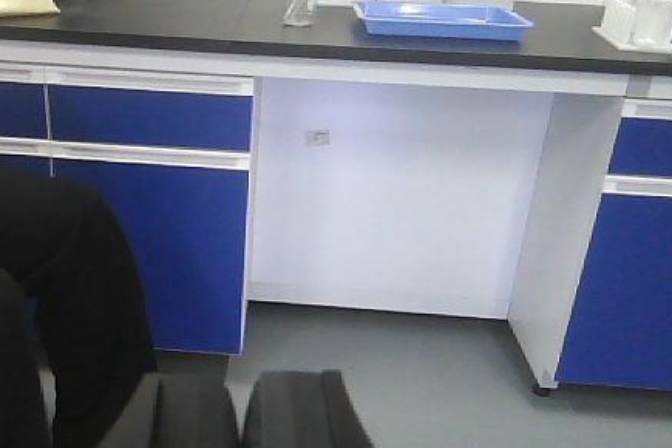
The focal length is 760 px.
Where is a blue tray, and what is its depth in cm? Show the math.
Pixel: (493, 25)
Opposite edges: (358, 16), (532, 24)
Span in pixels = sqrt((532 - 358)^2 + (24 - 16)^2) = 174 px
Real span ≈ 31.7 cm
Distance = focal length * real span / span in pixels = 760 * 31.7 / 174 = 138.5 cm
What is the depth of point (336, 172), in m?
1.788
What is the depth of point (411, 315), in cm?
194.0
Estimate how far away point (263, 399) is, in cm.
9.6
